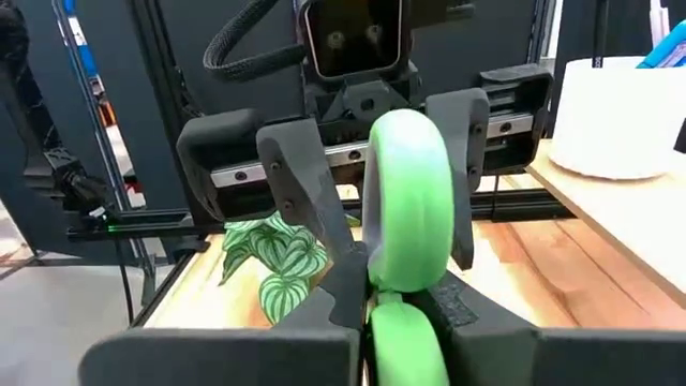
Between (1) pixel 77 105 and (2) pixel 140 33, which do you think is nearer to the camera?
(2) pixel 140 33

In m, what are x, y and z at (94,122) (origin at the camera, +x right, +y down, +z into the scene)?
(-1.044, -0.304, 1.434)

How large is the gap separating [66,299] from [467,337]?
217.9cm

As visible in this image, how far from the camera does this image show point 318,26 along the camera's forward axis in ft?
0.533

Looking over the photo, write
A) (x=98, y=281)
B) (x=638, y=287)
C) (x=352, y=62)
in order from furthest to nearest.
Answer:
(x=98, y=281)
(x=638, y=287)
(x=352, y=62)

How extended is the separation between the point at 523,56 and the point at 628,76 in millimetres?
1071

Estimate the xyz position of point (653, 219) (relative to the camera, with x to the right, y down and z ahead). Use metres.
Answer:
(0.288, 0.022, 0.320)

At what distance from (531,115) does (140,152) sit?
1647 millimetres

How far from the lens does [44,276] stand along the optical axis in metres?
1.871

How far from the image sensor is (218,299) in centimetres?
49.0

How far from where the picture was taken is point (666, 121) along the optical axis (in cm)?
36.3

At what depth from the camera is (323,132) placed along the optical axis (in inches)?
7.06

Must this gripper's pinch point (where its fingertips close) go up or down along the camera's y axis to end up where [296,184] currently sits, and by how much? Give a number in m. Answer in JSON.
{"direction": "up", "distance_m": 0.024}

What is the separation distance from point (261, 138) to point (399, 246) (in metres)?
0.106

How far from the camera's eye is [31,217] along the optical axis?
5.949ft

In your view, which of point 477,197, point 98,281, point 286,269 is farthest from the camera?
point 98,281

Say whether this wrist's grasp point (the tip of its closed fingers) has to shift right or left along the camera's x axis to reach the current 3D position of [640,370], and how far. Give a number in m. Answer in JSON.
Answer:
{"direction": "right", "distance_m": 0.020}

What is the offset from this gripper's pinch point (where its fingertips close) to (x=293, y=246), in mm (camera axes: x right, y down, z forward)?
(-72, 42, 305)

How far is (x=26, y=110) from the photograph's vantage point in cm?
57.7

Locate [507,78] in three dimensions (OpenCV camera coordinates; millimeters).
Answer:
(79, -57, 168)

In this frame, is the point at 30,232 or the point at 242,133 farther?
the point at 30,232

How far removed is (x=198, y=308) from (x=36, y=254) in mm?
2182

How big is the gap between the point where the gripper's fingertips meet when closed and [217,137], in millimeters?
102

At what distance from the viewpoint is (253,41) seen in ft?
4.274

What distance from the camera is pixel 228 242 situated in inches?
16.75

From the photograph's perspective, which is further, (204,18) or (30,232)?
(30,232)

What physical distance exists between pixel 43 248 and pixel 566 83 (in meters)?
2.490
